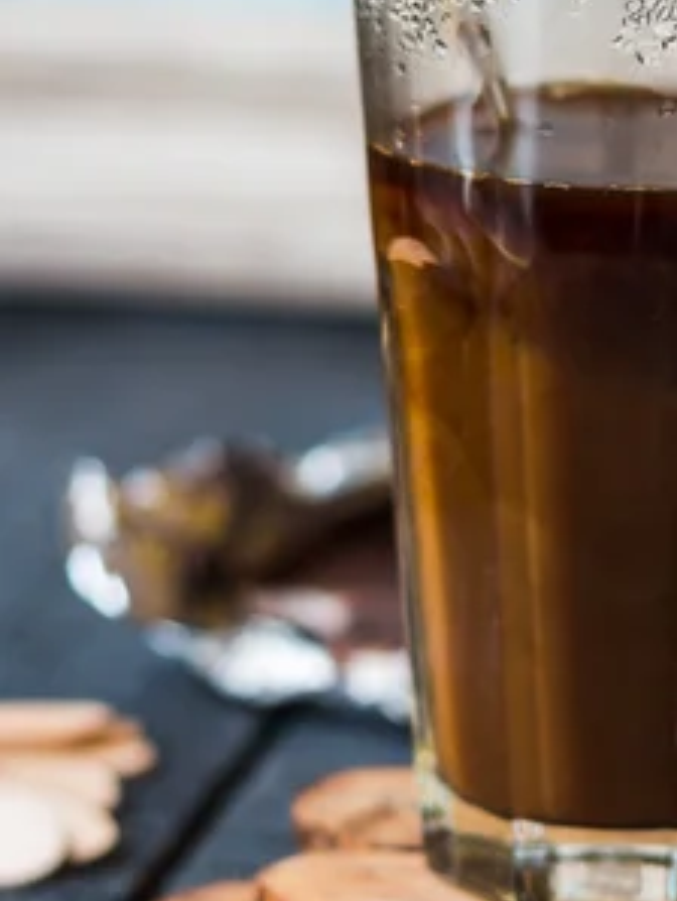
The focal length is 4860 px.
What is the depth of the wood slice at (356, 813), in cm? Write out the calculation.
Opposite edges: (290, 809), (418, 809)
Real size ~ 2.0 cm
Size in pixels = 418 - 290 = 128 px
Distance = focal length * real size / size in pixels = 4860 * 2.0 / 128 = 75.9 cm
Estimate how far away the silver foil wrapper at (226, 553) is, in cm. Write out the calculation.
Opposite edges: (65, 572), (393, 572)
Real size ~ 5.9 cm
Size in pixels = 393 - 65 = 328 px
Distance = focal length * real size / size in pixels = 4860 * 5.9 / 328 = 87.4 cm
